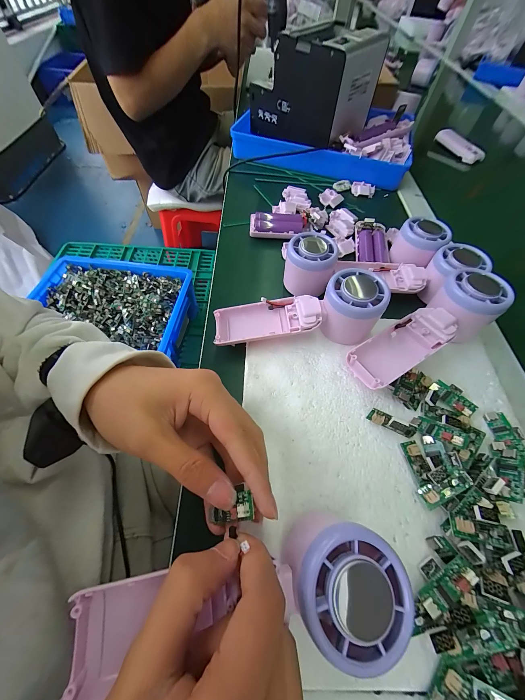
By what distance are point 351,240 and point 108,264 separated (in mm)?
583

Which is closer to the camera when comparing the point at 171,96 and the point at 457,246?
the point at 457,246

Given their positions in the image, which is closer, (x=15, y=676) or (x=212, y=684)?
(x=212, y=684)

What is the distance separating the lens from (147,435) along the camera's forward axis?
155mm

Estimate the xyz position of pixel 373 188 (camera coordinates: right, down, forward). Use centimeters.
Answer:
(18.6, -27.2, 43.3)

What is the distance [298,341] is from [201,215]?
2.733ft

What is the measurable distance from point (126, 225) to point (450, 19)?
67.09 inches

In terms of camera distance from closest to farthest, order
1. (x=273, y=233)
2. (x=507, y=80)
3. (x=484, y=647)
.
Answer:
(x=484, y=647)
(x=273, y=233)
(x=507, y=80)

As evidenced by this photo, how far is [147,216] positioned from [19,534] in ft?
5.264

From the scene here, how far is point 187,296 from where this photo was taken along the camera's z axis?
629 mm

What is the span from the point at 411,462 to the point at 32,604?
29.9 cm

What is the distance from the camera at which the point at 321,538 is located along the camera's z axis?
135mm

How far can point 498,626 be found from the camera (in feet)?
0.484

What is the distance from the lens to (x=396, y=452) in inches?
8.36

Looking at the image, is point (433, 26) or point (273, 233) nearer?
point (273, 233)

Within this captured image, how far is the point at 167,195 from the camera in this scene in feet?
2.820

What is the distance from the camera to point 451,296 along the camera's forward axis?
24.5 centimetres

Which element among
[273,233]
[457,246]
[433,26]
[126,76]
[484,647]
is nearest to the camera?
[484,647]

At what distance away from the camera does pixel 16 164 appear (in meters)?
1.483

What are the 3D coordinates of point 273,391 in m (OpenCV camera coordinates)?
(0.011, 0.038, 0.239)

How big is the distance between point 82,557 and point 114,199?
186.1 centimetres

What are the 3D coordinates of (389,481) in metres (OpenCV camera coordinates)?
(0.099, 0.104, 0.202)

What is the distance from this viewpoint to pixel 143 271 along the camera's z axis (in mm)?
642
